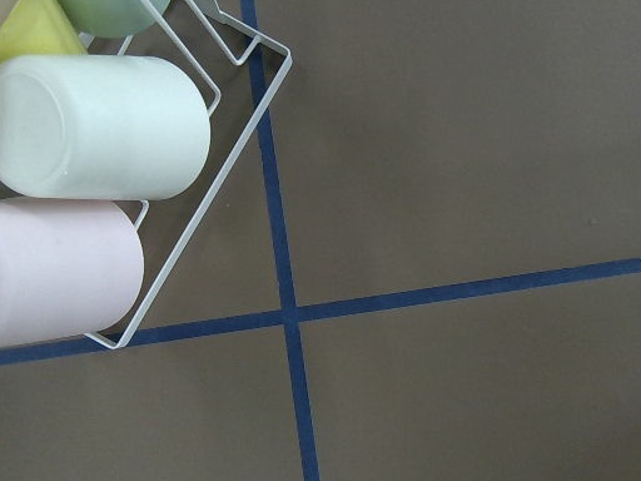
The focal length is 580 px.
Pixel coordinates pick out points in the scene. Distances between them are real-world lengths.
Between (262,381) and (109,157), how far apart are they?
0.187 metres

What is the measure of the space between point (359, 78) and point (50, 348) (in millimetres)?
274

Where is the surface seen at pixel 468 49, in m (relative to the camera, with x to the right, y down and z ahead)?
(0.102, -0.131, 0.398)

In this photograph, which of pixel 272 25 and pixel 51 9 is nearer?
pixel 51 9

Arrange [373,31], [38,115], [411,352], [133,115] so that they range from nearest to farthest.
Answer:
[38,115] < [133,115] < [411,352] < [373,31]

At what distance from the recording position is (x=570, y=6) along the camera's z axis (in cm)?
39.8

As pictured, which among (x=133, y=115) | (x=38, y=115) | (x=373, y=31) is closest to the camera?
(x=38, y=115)

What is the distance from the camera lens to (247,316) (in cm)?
38.5

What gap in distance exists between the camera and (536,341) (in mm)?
374

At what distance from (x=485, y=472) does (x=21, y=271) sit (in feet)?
0.960

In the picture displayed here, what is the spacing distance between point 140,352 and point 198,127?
0.552ft

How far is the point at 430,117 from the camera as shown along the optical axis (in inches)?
15.51

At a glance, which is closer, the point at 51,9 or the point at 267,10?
the point at 51,9

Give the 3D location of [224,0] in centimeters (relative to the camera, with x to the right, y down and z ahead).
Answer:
(-6.6, -16.7, 41.0)

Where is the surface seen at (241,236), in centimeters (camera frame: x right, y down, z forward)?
(-5.3, -0.3, 39.1)

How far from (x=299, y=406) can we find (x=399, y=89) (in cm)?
22.2

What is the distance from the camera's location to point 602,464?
363 mm

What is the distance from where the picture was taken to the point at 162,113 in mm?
275

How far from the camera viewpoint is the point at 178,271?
391mm

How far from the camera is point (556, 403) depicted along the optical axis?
36.8cm

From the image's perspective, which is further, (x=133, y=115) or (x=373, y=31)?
(x=373, y=31)

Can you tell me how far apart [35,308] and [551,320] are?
0.982 feet

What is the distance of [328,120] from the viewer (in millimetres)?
397
